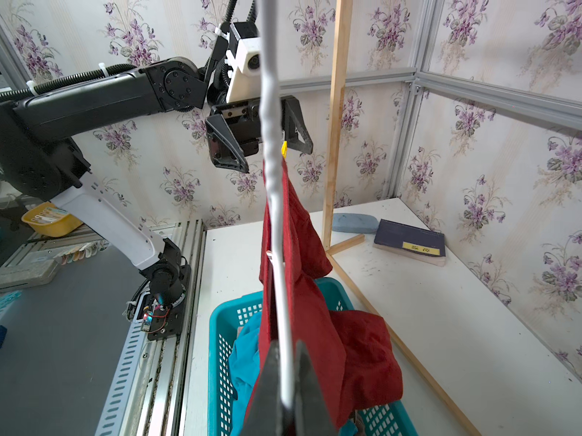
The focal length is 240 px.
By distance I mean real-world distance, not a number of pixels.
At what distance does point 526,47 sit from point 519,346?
557 millimetres

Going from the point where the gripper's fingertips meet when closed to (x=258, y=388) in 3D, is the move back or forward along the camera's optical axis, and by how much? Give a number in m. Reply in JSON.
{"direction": "back", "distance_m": 0.023}

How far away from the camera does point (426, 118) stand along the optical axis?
760 millimetres

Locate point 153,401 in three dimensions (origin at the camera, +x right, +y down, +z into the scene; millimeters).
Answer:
(-256, 318, 451)

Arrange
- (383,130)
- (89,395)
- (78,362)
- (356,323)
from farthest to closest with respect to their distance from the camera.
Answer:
(383,130), (78,362), (89,395), (356,323)

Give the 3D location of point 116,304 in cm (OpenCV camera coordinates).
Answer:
(-43.7, 20.2, 60.4)

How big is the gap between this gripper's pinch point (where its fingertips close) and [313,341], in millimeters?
140

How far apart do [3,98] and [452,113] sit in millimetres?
892

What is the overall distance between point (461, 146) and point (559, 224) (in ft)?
0.884

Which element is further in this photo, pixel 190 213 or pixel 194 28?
pixel 190 213

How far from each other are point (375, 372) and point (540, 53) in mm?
622

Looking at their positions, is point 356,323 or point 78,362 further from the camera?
point 78,362

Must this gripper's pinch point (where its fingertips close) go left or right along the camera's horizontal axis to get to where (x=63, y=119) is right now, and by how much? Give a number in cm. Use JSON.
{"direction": "left", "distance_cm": 30.9}

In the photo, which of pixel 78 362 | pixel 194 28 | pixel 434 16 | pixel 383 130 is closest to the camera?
pixel 78 362

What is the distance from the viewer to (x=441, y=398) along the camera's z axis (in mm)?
436

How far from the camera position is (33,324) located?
1.865 ft

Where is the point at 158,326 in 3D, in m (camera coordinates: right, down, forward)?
(-0.299, 0.228, 0.545)

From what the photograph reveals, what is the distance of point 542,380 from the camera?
1.501 ft

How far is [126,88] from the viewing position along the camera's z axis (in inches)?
12.97

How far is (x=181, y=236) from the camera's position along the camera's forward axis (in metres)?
0.802

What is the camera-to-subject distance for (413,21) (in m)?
0.675

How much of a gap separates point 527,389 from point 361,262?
1.217 ft

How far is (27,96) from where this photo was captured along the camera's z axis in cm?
31.1

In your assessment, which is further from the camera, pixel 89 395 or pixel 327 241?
pixel 327 241

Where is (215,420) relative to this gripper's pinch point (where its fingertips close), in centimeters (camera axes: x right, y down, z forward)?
(-10.1, 20.8, 23.7)

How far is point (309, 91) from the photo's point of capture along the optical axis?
2.363 feet

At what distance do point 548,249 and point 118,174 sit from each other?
3.566 ft
